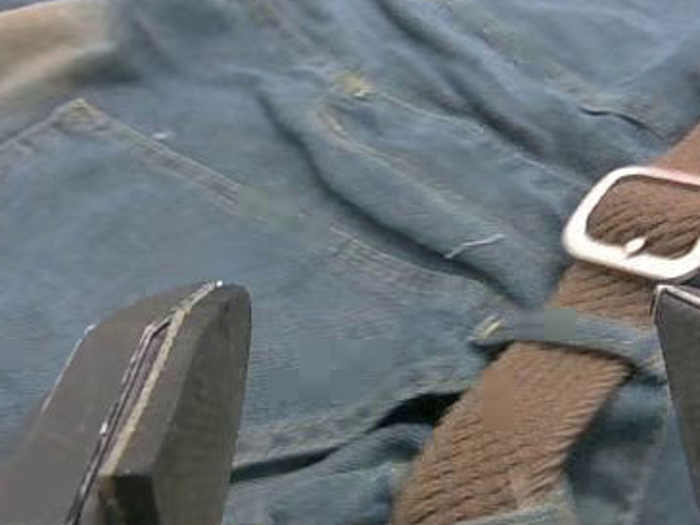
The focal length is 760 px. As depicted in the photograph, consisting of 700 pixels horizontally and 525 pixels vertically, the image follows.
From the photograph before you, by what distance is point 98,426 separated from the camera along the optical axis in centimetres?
6.6

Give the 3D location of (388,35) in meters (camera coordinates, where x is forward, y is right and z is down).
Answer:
(0.379, 0.019, -0.111)

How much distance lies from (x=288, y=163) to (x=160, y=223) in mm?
58

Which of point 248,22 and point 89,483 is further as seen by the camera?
point 248,22

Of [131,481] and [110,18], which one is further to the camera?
[110,18]

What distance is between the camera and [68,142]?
12.61 inches

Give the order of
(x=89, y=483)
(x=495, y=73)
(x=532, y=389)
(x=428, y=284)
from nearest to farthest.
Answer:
(x=89, y=483) → (x=532, y=389) → (x=428, y=284) → (x=495, y=73)

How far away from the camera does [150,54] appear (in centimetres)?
36.0

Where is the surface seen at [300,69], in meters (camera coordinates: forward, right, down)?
(0.365, -0.023, -0.090)

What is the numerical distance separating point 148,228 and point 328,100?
0.334ft

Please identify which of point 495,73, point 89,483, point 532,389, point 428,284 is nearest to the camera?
point 89,483

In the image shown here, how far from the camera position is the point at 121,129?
0.33 m

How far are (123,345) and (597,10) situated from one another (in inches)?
14.75

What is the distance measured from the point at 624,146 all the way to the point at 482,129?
0.06 m

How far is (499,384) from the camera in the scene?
0.662 ft

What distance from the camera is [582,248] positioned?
0.770 ft

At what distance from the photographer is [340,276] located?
0.27 m

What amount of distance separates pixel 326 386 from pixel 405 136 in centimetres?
12.8

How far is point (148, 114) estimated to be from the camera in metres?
0.34

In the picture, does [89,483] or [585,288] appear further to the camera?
[585,288]

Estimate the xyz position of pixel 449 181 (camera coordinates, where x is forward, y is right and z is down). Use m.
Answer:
(0.294, 0.038, -0.032)

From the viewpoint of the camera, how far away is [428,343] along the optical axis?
0.784 ft

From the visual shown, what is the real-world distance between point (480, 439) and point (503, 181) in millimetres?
132
